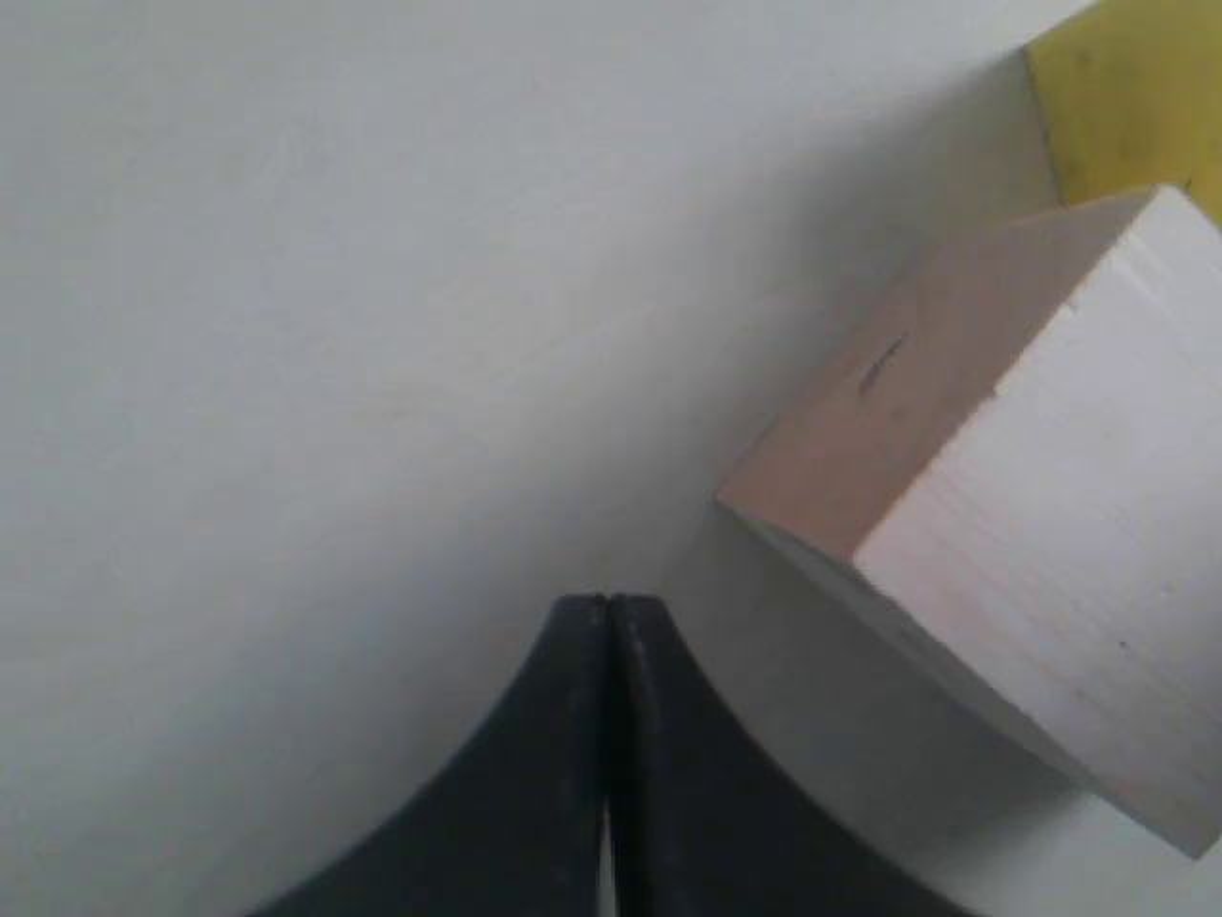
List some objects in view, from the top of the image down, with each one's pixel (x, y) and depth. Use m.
- yellow block: [1129, 92]; 0.202 m
- white wooden block: [1011, 472]; 0.146 m

